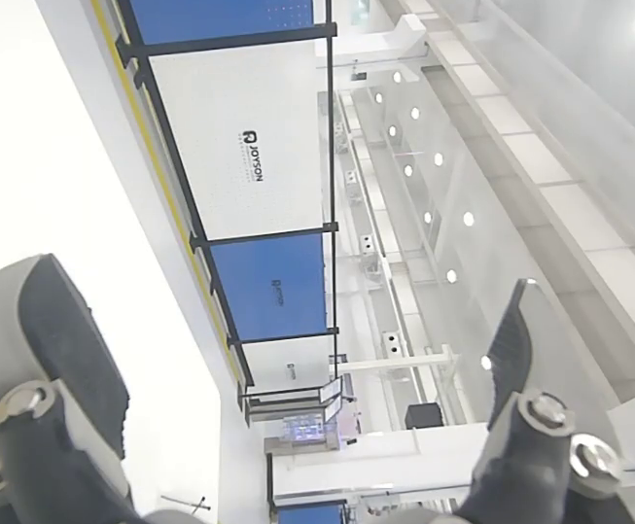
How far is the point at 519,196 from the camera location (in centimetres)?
437.0

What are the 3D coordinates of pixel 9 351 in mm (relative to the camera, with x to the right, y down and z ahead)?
(-59, 17, 82)

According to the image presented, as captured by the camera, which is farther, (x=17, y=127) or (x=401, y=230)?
(x=401, y=230)

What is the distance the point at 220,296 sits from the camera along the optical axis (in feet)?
10.652

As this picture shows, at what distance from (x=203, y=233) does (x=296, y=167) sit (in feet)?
2.536

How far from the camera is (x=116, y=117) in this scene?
201.8cm

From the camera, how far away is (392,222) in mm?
5999

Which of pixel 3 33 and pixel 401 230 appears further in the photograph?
pixel 401 230

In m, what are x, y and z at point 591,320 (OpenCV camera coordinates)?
(2.152, 0.455, 3.639)

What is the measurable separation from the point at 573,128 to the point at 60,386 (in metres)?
4.586

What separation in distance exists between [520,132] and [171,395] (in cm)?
435.7

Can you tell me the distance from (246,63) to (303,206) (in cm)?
94.2

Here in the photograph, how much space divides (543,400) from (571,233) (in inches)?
157.42

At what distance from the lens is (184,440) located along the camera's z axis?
2.439 ft

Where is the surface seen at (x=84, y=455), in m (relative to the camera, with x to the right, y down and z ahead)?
(-0.041, 0.034, 0.075)

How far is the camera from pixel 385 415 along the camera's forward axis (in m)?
5.064

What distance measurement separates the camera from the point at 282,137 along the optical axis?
2491 millimetres

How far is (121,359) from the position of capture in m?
0.510

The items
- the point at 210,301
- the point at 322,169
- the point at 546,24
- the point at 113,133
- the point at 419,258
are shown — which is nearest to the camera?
the point at 113,133

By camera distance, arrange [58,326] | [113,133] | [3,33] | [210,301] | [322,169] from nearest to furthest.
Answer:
[58,326] → [3,33] → [113,133] → [322,169] → [210,301]

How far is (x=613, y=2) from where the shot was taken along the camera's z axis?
10.922 feet

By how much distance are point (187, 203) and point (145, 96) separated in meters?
0.678
